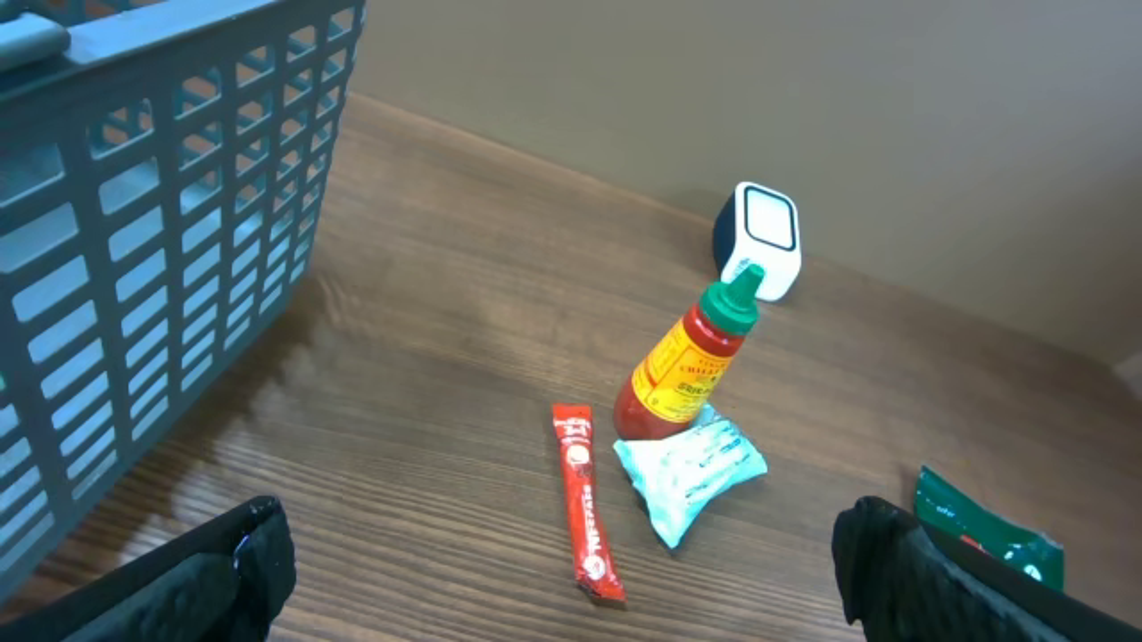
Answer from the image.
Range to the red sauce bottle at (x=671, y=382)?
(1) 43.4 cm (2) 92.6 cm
(1)

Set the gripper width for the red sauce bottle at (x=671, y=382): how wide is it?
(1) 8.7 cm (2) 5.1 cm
(2)

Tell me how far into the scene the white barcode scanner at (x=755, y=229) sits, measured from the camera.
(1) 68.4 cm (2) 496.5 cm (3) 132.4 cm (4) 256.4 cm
(1)

